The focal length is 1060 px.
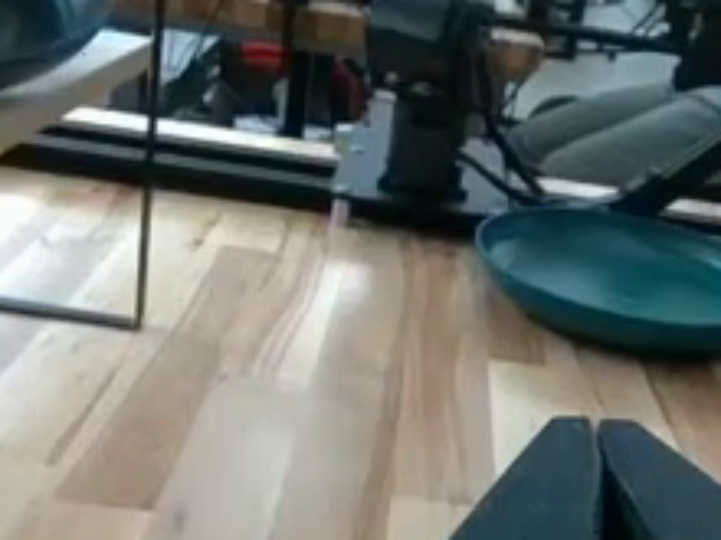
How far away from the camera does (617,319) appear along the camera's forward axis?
0.584m

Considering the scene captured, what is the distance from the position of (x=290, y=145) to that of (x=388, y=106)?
0.095 metres

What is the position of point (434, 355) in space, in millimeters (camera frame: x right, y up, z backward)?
(41, -46, -574)

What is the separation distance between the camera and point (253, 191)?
2.545 feet

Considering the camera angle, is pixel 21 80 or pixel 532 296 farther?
pixel 532 296

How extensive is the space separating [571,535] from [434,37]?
2.115ft

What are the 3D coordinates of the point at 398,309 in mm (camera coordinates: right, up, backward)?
(24, -23, -626)

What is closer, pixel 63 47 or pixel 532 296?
pixel 63 47

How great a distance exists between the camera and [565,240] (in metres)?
0.711

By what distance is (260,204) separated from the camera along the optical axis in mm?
766

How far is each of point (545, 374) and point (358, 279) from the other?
14.4 centimetres

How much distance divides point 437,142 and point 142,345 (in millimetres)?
287

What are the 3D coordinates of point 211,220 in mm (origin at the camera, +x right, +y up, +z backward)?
(-96, 32, -725)

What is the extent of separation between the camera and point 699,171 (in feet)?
2.444

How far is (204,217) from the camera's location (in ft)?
2.396

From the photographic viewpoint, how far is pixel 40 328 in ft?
1.800

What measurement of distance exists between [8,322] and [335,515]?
219 mm

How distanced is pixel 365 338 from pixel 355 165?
241 mm

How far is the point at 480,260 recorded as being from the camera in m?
0.651

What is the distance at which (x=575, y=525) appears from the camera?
7.6cm
